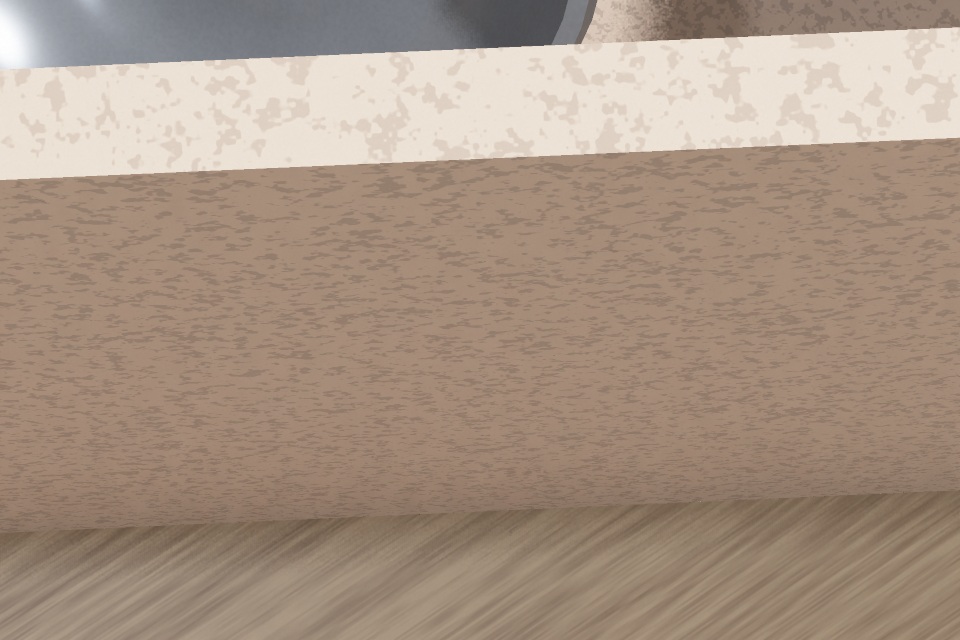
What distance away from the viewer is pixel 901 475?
1.316 feet

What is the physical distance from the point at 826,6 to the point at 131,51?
13.3 cm

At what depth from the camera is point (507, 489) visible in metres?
0.397

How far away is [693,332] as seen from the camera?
11.07 inches

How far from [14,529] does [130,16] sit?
9.5 cm

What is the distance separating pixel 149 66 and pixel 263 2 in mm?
177

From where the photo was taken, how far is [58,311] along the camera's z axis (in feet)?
0.841

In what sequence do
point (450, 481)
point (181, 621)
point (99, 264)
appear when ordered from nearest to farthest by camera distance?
1. point (99, 264)
2. point (450, 481)
3. point (181, 621)

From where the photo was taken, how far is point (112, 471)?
361 mm

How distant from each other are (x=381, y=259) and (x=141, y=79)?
0.040 meters

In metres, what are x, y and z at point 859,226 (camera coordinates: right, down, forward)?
(0.038, -0.009, 0.236)

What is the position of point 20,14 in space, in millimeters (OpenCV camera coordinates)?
(-77, -51, 393)

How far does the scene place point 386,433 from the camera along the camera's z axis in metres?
0.339

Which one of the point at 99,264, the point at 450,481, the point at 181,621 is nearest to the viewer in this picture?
the point at 99,264

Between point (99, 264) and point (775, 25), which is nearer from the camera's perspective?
point (99, 264)

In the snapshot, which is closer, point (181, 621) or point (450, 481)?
point (450, 481)

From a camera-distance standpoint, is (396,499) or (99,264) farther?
(396,499)

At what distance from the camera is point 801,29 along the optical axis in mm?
438

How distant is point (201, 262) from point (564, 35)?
102 mm

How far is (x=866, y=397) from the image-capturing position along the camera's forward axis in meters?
0.328

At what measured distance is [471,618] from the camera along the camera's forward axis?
41.7 centimetres

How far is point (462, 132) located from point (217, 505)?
0.204 metres

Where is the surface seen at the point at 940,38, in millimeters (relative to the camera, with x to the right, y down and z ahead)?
(41, -25, 209)
